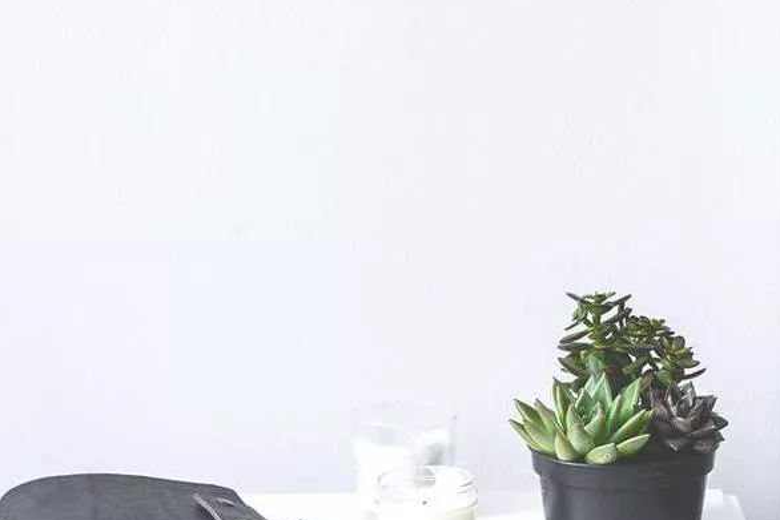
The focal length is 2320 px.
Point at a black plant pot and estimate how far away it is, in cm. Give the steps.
Pixel: (624, 507)
Opposite edges: (545, 510), (703, 503)
Size in the image = √((703 − 545)² + (510 − 503)²) = 158 px
True size ≈ 10.8 cm
Distance = focal length × true size ÷ size in the image = 2320 × 10.8 ÷ 158 = 158.6 cm
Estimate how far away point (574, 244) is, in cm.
181.1
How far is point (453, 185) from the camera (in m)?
1.806
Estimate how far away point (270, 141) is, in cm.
180.1
